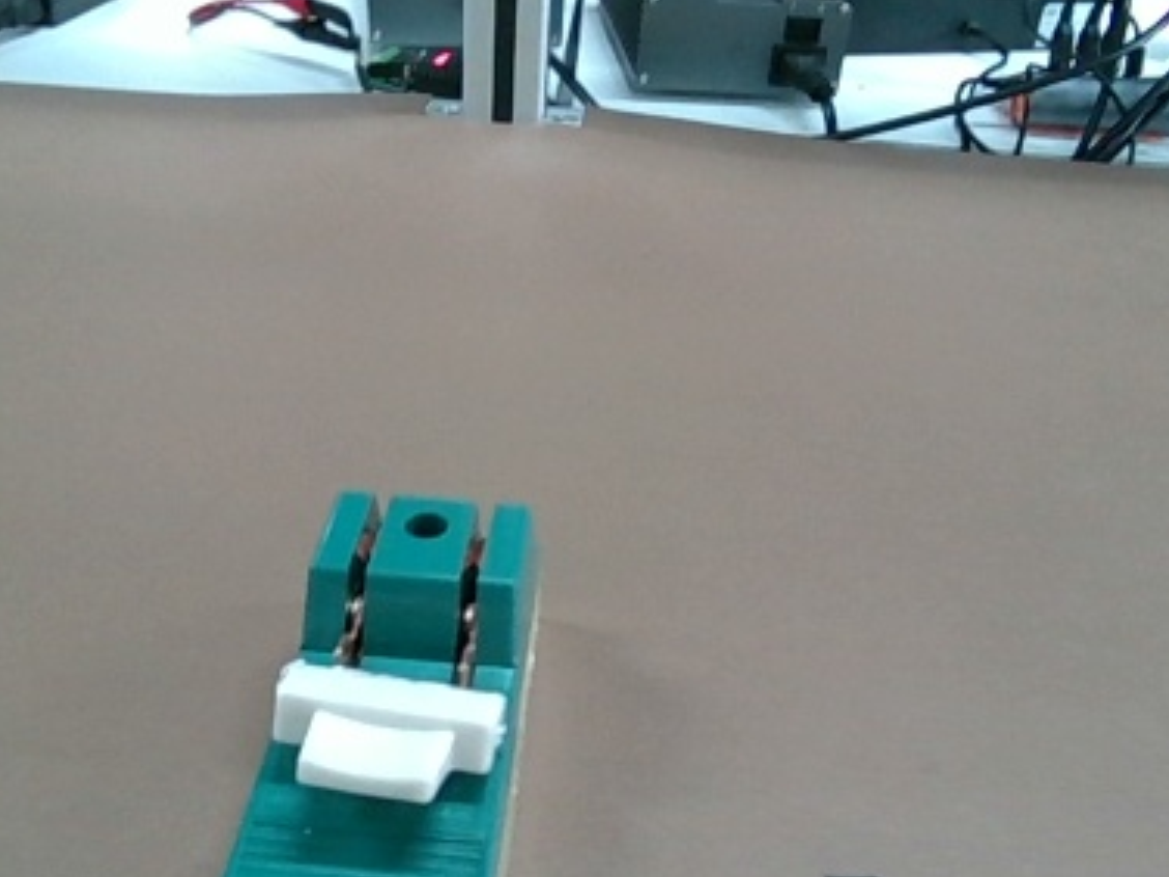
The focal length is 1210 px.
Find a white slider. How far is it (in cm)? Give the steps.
Location: (383, 729)
Opposite edges: (274, 718), (495, 750)
Apparent size = sqrt((495 - 274)^2 + (750 - 718)^2) = 223 px
Actual size: about 3.7 cm
Distance from the camera = focal length * actual size / apparent size = 1210 * 3.7 / 223 = 20.1 cm
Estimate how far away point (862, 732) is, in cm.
26.1
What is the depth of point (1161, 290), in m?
0.47
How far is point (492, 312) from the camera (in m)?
0.42
